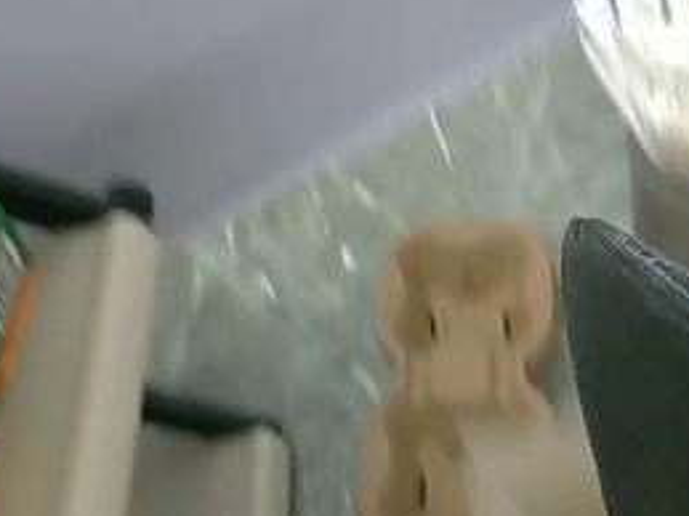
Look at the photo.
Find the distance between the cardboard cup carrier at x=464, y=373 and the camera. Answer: 59.4 centimeters
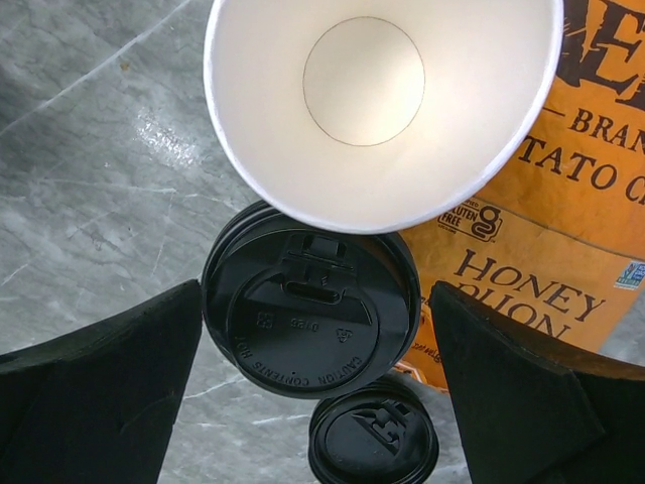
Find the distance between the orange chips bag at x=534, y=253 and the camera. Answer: 22.1 centimeters
